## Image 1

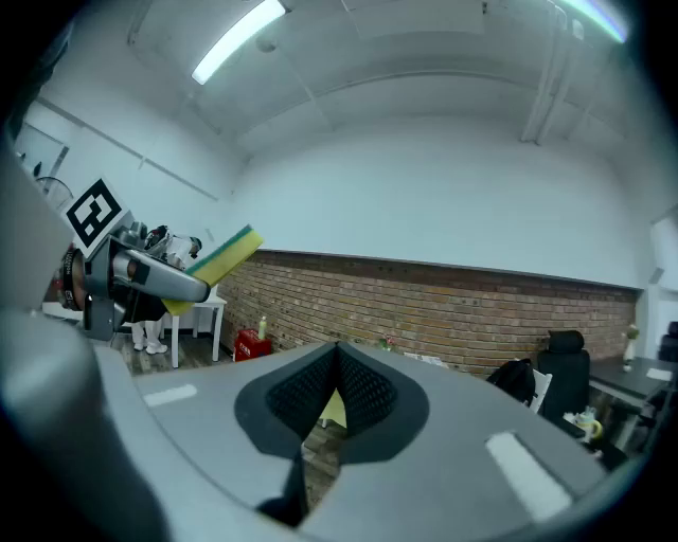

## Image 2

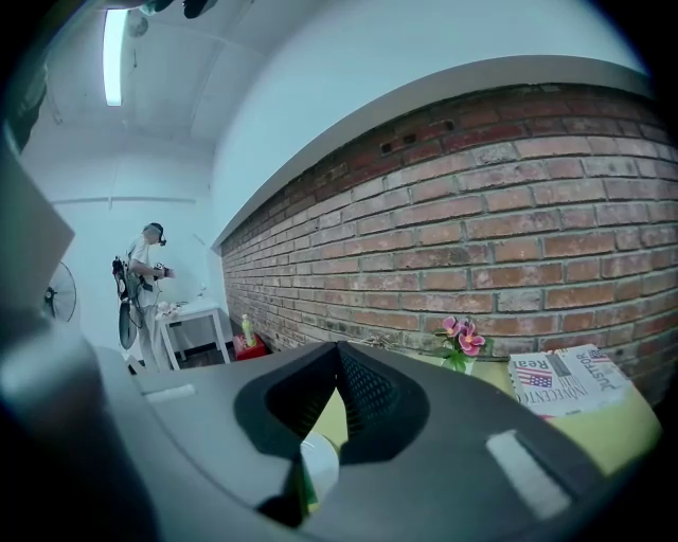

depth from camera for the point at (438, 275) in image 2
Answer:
1.2 ft
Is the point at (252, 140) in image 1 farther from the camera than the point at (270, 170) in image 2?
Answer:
yes
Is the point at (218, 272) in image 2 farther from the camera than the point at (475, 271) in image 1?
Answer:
yes
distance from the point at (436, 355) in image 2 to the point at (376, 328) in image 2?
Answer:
0.8 ft
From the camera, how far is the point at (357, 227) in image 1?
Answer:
4.1 ft
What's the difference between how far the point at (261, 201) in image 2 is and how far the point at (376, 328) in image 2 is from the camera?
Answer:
1.1 ft
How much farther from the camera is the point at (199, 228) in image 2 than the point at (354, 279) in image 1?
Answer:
1.6 ft
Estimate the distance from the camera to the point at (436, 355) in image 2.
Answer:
0.9 ft
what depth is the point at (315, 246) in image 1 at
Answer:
4.5 ft
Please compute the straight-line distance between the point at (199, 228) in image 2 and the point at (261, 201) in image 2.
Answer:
5.9 ft
